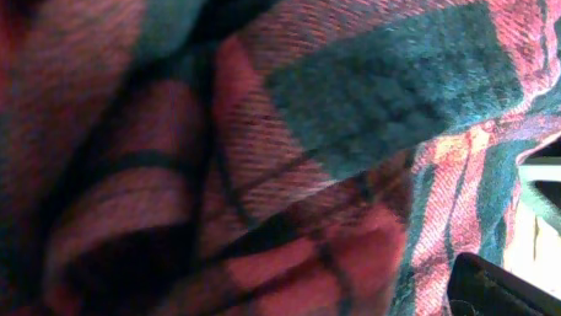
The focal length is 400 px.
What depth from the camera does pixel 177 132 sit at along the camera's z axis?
0.07 meters

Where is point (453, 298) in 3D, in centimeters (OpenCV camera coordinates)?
(4.1, 3.3, 9.9)

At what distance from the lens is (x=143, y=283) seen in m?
0.07

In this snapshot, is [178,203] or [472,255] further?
[472,255]

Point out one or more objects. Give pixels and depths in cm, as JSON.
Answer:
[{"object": "plaid cloth", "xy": [260, 123], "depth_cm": 7.1}]

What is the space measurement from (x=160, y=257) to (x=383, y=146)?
1.78 inches

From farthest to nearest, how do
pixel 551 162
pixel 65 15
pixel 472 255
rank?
1. pixel 551 162
2. pixel 472 255
3. pixel 65 15

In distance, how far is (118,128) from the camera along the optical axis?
6.9cm

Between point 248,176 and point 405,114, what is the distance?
32 millimetres

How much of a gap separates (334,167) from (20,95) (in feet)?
0.18

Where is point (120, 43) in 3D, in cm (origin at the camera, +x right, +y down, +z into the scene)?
(-2.8, -2.0, 6.7)

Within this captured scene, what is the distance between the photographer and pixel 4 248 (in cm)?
6.6

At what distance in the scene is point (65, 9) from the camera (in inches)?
2.45

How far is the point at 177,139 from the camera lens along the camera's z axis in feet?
0.23

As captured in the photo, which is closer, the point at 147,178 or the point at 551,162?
the point at 147,178

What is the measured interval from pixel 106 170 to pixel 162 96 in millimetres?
16

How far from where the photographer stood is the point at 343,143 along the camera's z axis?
0.07 m

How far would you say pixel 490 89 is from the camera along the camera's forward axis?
8.7 cm
